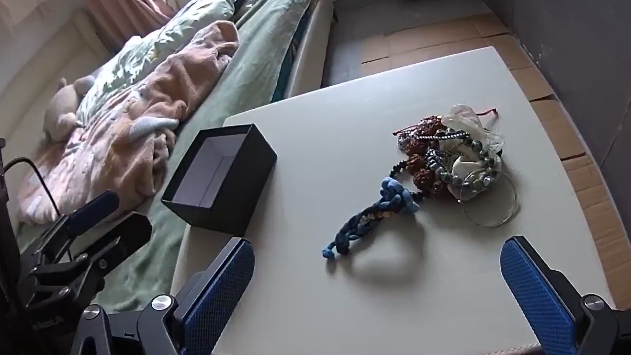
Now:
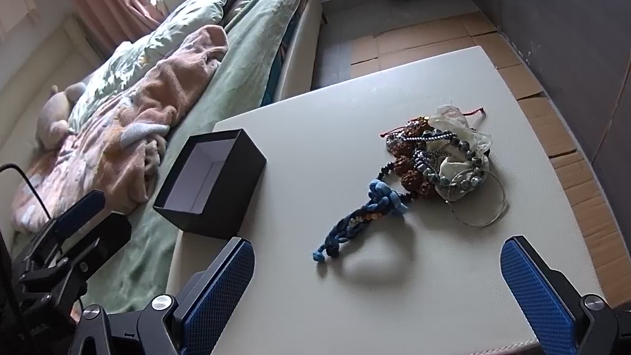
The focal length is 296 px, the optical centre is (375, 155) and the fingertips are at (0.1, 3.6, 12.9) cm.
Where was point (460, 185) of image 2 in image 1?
[472, 185]
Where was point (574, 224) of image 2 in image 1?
[585, 227]
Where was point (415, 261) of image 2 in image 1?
[426, 260]
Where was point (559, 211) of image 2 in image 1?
[570, 214]
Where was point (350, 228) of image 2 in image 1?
[361, 226]
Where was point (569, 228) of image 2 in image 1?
[580, 231]
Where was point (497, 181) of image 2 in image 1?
[509, 182]
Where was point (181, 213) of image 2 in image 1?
[190, 207]
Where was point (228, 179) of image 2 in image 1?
[238, 174]
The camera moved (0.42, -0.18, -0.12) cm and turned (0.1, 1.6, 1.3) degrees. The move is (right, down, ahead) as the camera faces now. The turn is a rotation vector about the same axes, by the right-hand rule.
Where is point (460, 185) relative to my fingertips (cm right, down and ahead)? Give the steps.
In image 1: (472, 185)
Lens distortion: small
Corrected for the turn = (472, 185) rotated by (-0.1, -1.6, -1.3) degrees = (464, 183)
Parallax in x = 464 - 460 = 4 px, too small to triangulate
Depth by eye: about 23.3 cm
Right of the camera: about 6.9 cm
Down from the camera: about 2.4 cm
Offset = (right, down, depth) - fingertips = (6.9, 2.4, 23.3) - (0.1, 3.6, 12.9) = (6.8, -1.2, 10.4) cm
Would closing now pinch that exact spot? no
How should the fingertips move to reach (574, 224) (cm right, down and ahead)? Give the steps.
In image 1: (585, 227)
Lens distortion: too large to triangulate
Depth by eye: about 19.6 cm
Right of the camera: about 16.2 cm
Down from the camera: about 5.6 cm
Offset = (right, down, depth) - fingertips = (16.2, 5.6, 19.6) - (0.1, 3.6, 12.9) = (16.1, 2.0, 6.7) cm
Would closing now pinch that exact spot? no
